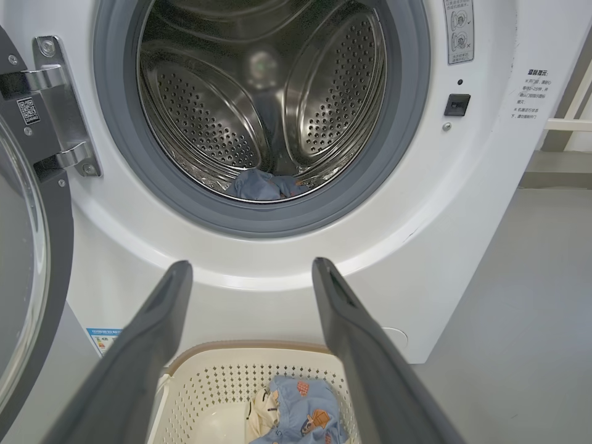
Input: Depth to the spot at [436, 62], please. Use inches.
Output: 11.7
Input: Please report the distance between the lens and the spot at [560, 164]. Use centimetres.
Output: 116.9
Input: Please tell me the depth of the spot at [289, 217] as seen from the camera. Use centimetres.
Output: 38.2
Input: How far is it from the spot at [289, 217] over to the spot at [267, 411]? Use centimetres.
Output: 27.6
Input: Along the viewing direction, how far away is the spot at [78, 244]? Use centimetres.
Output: 35.3
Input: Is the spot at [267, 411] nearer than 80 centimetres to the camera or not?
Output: Yes.
